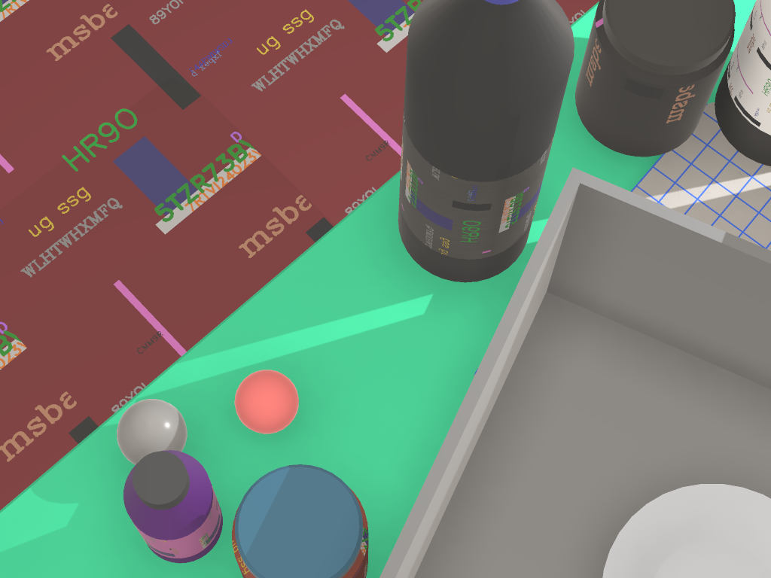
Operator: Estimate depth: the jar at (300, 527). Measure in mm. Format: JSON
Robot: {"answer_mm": 848}
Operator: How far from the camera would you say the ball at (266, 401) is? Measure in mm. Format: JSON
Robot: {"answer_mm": 943}
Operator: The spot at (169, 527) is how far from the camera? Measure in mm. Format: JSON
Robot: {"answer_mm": 868}
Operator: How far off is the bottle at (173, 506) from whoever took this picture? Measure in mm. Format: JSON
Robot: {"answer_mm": 855}
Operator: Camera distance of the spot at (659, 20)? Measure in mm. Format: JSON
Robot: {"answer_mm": 942}
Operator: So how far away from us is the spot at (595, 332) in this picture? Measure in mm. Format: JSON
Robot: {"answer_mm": 1001}
